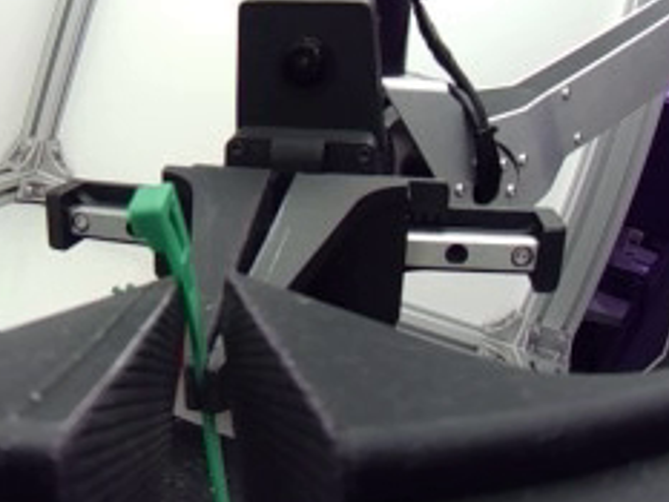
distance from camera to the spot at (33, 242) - 27.3 inches
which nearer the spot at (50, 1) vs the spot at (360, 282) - the spot at (360, 282)
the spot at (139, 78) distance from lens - 31.8 inches
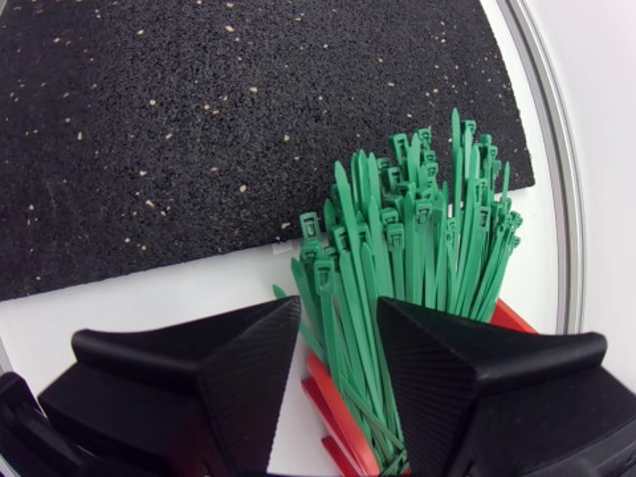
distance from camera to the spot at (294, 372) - 8.8 inches
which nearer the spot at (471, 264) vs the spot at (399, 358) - the spot at (399, 358)
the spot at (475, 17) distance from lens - 10.4 inches
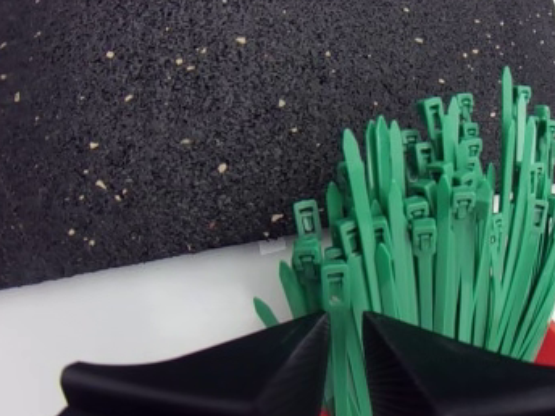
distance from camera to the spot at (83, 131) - 6.7 inches
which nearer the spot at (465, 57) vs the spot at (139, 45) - the spot at (139, 45)
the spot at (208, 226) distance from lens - 7.2 inches
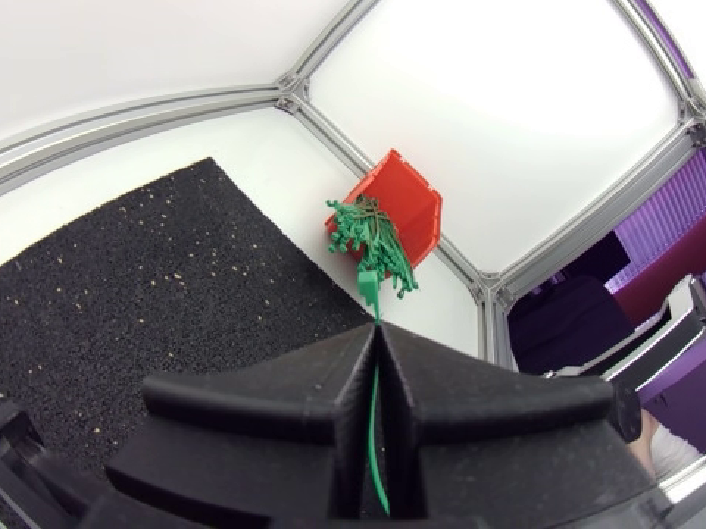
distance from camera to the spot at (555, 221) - 27.4 inches
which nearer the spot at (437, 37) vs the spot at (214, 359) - the spot at (214, 359)
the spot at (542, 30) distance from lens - 19.3 inches
